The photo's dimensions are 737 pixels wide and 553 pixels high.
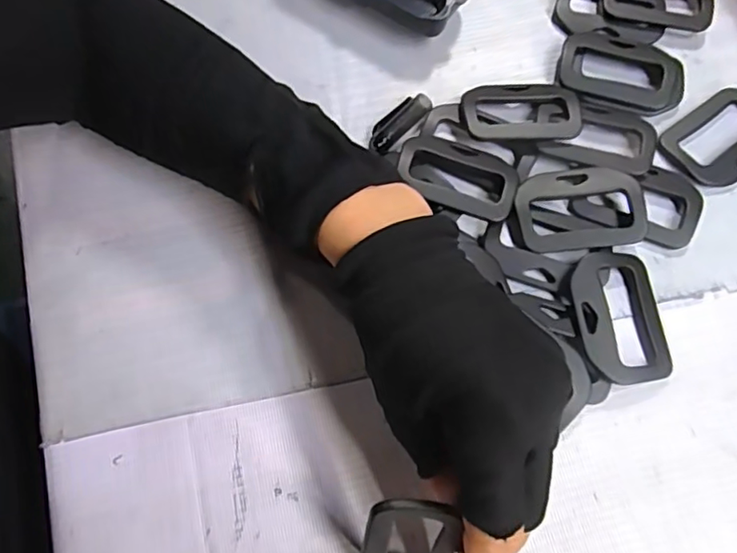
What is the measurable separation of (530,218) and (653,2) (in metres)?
0.160

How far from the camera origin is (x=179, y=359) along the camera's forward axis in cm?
27.5

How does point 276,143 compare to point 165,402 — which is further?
point 165,402

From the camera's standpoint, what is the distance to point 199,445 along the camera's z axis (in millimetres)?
264

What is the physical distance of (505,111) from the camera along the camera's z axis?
31.7 cm

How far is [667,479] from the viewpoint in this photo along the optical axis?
10.35 inches

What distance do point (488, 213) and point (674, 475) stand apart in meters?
0.140

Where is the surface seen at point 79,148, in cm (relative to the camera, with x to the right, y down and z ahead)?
(-15.9, -7.1, 31.0)

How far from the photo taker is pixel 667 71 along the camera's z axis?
1.043ft

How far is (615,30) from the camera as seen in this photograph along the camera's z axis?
12.97 inches

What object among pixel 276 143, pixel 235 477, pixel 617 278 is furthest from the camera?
pixel 617 278

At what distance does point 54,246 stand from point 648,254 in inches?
11.78

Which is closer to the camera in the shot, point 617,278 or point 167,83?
point 167,83

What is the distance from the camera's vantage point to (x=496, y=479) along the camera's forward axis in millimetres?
186

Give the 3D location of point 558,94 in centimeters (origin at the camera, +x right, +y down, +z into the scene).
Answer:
(10.2, -9.9, 31.4)

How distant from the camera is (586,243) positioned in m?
0.287

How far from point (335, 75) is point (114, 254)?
15.5cm

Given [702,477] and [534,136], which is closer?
[702,477]

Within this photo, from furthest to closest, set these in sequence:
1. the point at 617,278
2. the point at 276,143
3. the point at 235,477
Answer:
the point at 617,278, the point at 235,477, the point at 276,143

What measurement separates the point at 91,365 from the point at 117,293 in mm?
36

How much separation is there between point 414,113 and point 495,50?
6.6cm

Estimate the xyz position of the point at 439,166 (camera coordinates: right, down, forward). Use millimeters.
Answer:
(36, -57, 300)

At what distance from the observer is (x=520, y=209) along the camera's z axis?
0.297 metres
